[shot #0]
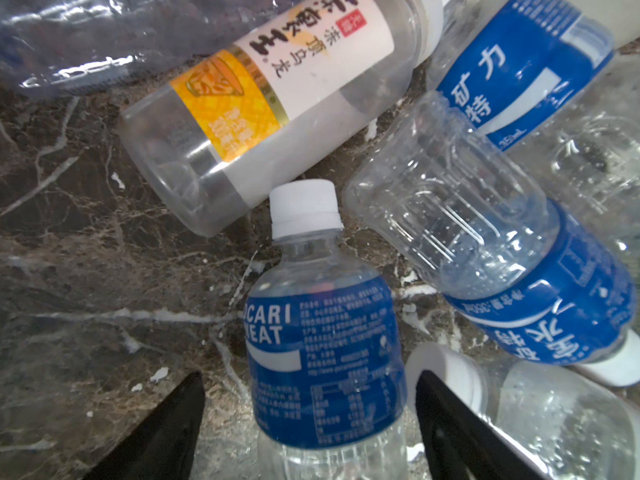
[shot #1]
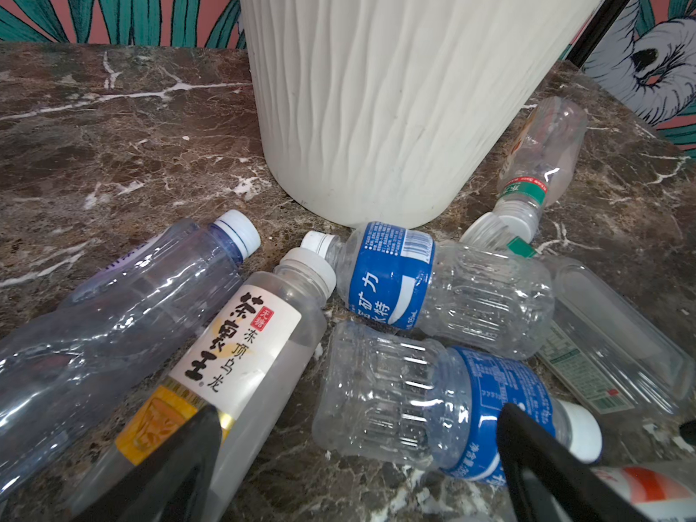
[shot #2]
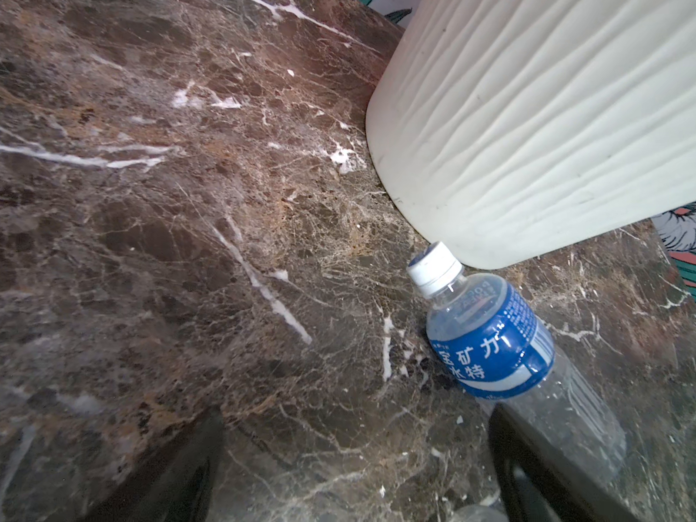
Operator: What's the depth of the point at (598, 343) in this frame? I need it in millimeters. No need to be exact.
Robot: It's 316 millimeters away.
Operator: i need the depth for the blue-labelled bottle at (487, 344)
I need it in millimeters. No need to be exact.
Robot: About 166 millimeters.
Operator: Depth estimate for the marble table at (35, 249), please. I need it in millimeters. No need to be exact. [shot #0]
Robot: 127 millimeters from the camera.
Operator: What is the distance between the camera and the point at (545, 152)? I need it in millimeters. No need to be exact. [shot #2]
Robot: I'd estimate 154 millimeters.
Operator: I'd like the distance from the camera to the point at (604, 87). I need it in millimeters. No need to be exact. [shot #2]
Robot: About 125 millimeters.
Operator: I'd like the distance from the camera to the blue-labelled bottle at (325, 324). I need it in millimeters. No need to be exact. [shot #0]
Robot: The blue-labelled bottle at (325, 324) sits about 90 millimeters away.
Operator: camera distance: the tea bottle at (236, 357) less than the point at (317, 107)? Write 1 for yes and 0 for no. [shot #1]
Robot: 1
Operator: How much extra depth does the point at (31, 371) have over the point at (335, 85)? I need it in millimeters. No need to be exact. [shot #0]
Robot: The point at (31, 371) is 21 millimeters farther back.
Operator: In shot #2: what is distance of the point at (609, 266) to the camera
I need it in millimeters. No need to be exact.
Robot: It's 404 millimeters away.
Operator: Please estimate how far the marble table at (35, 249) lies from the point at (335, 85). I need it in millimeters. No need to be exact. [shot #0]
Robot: Estimated: 161 millimeters.
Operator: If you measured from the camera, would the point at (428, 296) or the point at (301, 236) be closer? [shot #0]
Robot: It looks like the point at (301, 236) is nearer.
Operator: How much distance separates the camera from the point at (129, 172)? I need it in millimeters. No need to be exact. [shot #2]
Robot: 161 millimeters from the camera.
